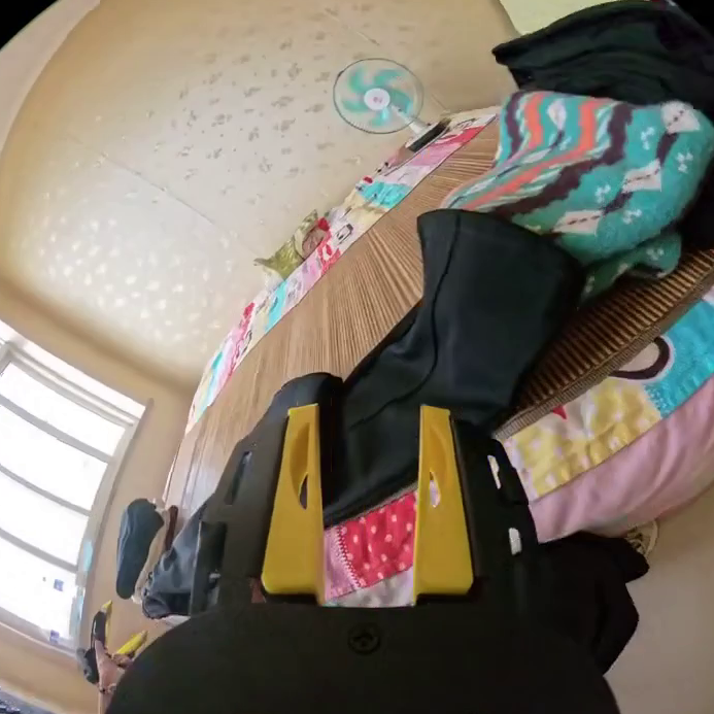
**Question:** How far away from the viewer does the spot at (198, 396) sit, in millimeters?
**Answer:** Around 1987 mm

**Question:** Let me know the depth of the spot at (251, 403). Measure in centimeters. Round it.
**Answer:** Around 95 cm

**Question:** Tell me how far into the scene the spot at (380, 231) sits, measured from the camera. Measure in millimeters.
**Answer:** Around 954 mm

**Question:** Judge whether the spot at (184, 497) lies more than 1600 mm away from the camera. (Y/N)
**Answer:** N

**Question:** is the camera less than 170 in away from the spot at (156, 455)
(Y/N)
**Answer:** Y

